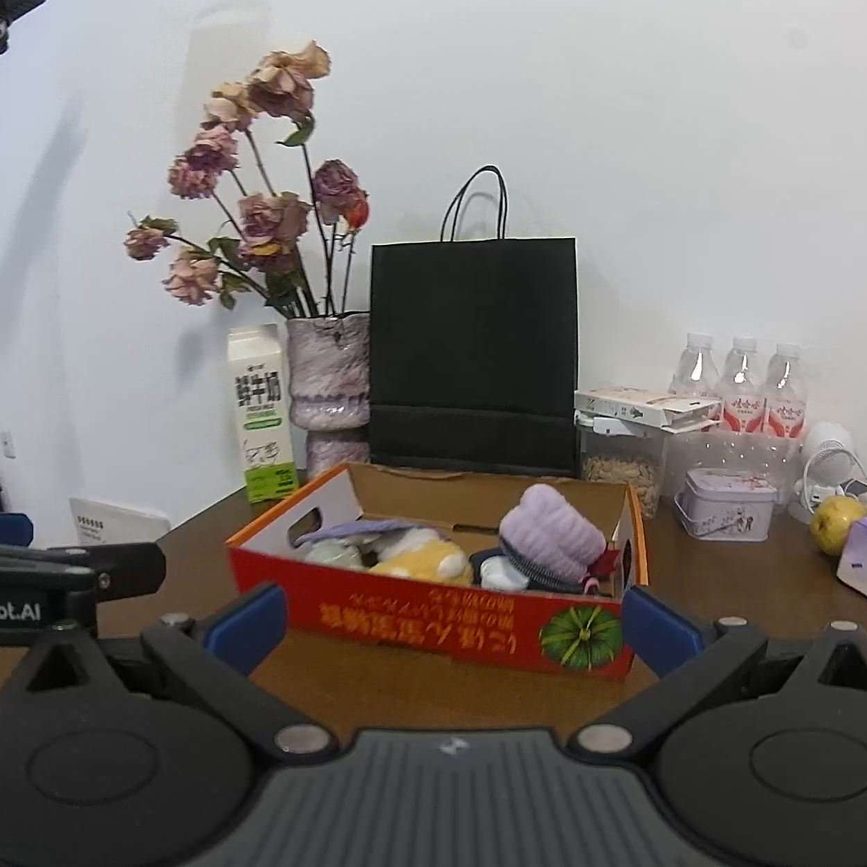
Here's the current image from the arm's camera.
straight-line distance the red box at column 533, row 631 to the yellow-green fruit at column 836, row 512: 39.7cm.
true length of the fluffy lilac cloth: 7.6cm.
breadth of the fluffy lilac cloth: 5.1cm.
